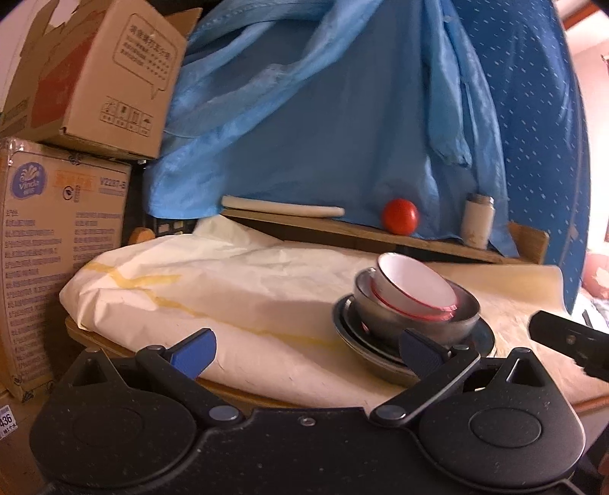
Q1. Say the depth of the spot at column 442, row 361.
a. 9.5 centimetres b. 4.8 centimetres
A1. a. 9.5 centimetres

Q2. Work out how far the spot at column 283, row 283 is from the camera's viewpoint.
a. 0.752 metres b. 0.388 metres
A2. b. 0.388 metres

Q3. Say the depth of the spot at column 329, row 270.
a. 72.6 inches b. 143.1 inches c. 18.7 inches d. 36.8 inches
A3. c. 18.7 inches

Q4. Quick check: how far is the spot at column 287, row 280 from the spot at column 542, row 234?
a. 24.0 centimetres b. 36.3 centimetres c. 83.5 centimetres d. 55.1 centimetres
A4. d. 55.1 centimetres

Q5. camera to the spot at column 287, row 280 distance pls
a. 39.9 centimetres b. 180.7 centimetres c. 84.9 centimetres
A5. a. 39.9 centimetres

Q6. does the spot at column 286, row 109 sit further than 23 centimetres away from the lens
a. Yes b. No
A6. a. Yes

